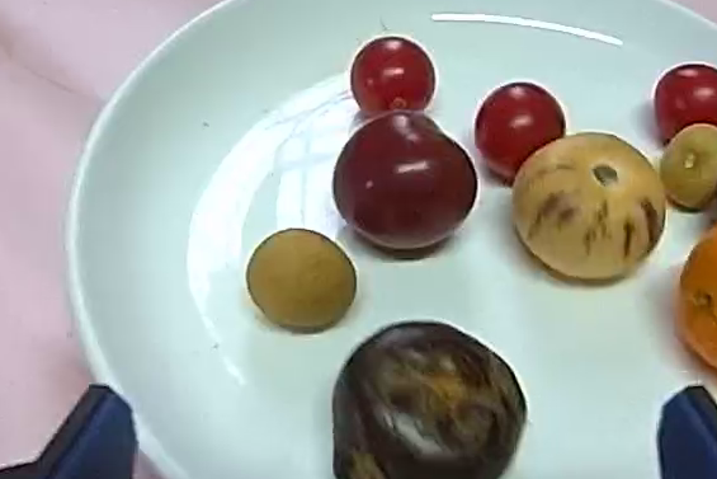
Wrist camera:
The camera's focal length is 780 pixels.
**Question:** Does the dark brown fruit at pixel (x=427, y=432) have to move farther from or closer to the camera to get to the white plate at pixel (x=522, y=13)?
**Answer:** Farther

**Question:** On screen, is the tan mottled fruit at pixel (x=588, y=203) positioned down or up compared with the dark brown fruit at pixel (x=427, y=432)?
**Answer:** Up

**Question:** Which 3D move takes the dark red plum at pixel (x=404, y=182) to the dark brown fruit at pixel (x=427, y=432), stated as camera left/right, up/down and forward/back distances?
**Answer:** 4 millimetres right, then 55 millimetres down, then 48 millimetres back

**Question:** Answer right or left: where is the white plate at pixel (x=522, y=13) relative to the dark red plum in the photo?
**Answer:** Right

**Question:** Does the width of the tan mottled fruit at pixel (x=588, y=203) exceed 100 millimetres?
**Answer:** No

